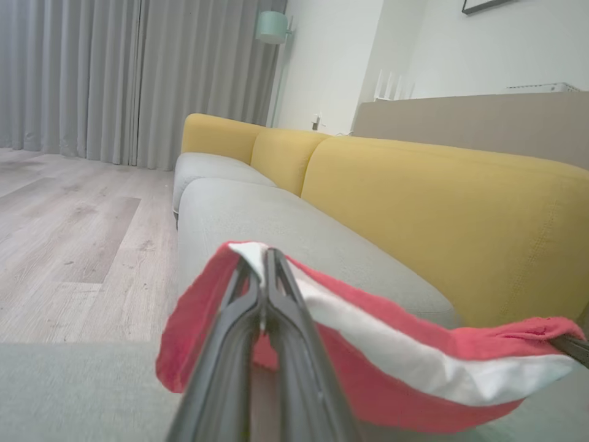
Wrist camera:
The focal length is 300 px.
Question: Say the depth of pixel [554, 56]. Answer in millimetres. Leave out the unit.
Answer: 1208

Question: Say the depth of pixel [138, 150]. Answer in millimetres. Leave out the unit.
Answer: 3233

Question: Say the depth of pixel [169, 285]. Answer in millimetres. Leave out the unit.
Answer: 1085

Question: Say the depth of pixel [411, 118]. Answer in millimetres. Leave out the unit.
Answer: 1453

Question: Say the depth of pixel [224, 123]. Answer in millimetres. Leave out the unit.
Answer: 2649

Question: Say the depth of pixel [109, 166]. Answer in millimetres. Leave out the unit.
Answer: 2911

